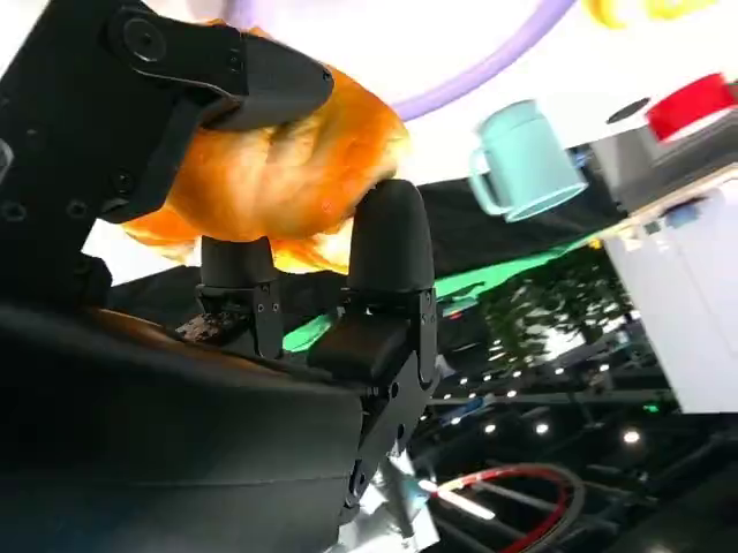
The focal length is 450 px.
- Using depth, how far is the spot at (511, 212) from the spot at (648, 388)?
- 4.60 m
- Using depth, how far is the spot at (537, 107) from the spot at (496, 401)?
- 4.92 m
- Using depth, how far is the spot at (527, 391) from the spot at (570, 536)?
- 1.60 m
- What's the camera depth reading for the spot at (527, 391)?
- 4.81 m
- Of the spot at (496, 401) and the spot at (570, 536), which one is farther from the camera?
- the spot at (496, 401)
